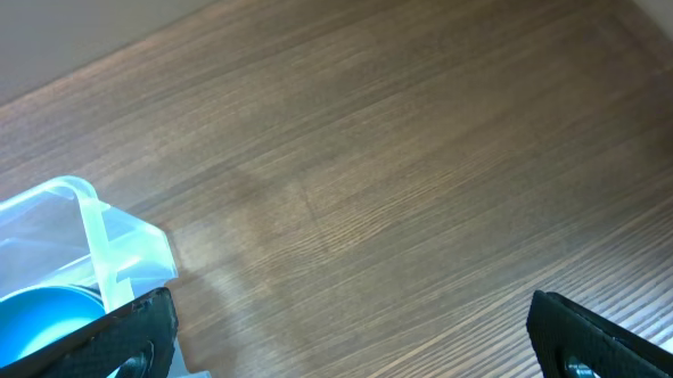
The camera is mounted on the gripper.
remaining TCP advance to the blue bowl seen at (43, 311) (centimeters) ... 19.1
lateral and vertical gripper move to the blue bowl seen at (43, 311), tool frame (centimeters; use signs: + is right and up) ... [-30.8, -19.8]
